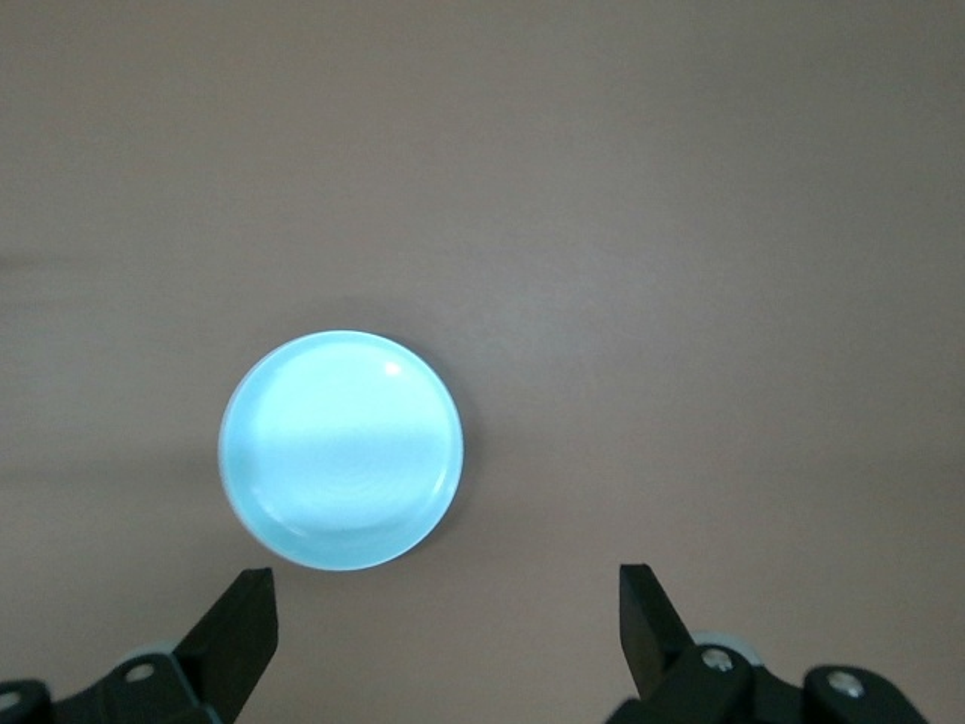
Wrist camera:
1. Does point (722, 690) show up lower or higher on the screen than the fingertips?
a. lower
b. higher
a
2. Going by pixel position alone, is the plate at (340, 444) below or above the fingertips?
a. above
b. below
a
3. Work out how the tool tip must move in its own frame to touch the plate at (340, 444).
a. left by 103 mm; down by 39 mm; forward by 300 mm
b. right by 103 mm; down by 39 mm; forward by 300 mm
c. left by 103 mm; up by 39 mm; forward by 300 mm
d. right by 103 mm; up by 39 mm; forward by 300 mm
a
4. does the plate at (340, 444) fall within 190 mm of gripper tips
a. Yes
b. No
b
